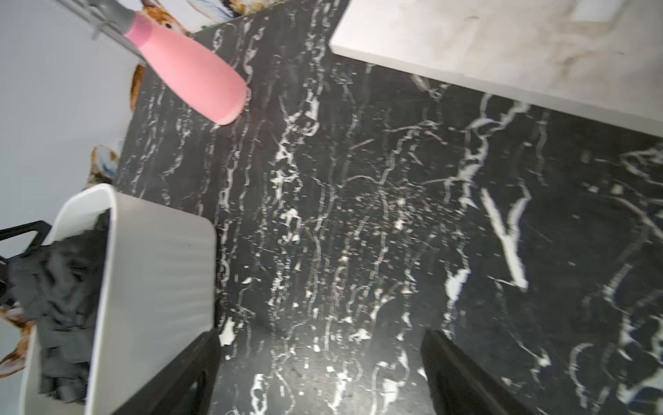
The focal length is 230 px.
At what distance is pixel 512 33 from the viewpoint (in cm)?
20.6

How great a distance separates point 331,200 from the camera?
279 millimetres

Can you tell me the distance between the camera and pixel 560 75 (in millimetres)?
186

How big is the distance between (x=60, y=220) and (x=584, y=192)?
548 mm

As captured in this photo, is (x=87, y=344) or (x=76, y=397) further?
(x=76, y=397)

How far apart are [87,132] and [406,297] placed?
2.500 feet

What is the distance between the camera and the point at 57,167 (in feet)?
1.71

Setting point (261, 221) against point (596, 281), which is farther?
point (261, 221)

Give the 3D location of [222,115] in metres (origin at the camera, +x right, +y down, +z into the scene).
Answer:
(-0.158, -0.142, 0.371)

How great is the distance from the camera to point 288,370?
0.27 metres

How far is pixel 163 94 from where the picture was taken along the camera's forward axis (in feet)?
1.68

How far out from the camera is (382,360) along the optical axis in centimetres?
22.4

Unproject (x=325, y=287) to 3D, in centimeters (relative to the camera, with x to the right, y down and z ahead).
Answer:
(0.4, 8.2, 26.3)

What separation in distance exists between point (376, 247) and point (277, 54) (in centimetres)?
31.8

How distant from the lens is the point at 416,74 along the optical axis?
0.840 ft

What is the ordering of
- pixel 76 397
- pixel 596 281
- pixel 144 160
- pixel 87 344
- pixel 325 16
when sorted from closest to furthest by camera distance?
pixel 596 281, pixel 87 344, pixel 76 397, pixel 325 16, pixel 144 160

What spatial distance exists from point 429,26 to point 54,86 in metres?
0.74

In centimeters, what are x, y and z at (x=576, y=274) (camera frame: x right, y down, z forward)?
(19.1, 4.4, 17.4)

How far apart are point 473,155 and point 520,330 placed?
0.14m

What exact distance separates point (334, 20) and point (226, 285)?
1.249 feet

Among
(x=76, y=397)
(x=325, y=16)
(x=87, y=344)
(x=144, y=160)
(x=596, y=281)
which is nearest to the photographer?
(x=596, y=281)

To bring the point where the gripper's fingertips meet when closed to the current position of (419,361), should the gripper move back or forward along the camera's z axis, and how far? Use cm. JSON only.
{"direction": "forward", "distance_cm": 11.5}

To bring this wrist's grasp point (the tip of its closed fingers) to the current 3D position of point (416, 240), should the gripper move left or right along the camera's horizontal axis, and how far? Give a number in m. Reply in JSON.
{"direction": "right", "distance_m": 0.092}

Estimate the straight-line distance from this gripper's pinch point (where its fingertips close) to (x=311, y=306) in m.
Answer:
0.18

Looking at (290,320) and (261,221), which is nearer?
(290,320)

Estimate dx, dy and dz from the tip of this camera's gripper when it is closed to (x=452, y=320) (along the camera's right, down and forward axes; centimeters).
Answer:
(11.4, 4.0, 10.9)

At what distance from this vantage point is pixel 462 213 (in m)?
0.21
